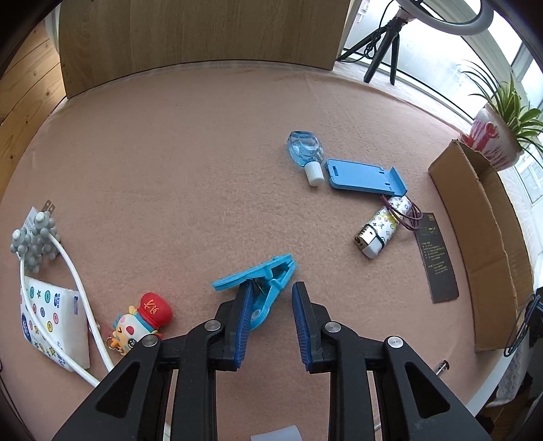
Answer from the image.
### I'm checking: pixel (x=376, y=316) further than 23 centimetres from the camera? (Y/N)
N

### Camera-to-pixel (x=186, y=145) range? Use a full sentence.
Relative to the camera, pixel (x=186, y=145) sits at a depth of 16.6 centimetres.

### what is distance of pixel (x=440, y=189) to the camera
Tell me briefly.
The depth at pixel (x=440, y=189) is 19.9 centimetres.

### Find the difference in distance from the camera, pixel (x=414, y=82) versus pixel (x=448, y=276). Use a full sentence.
From the viewpoint, pixel (x=414, y=82) is farther than pixel (x=448, y=276) by approximately 26.8 centimetres.

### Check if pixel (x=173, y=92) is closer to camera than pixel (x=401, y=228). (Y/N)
N

